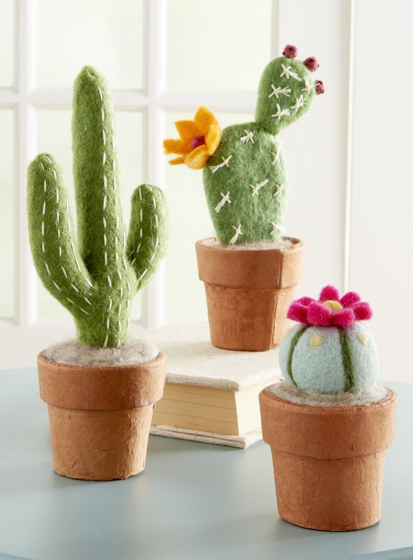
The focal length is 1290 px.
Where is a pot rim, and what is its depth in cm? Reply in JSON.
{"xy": [102, 367], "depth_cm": 85.2}
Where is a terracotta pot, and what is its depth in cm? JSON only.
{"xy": [327, 460], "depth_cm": 78.4}
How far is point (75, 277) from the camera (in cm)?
84.2
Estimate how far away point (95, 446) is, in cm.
86.4
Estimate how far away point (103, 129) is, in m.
0.856
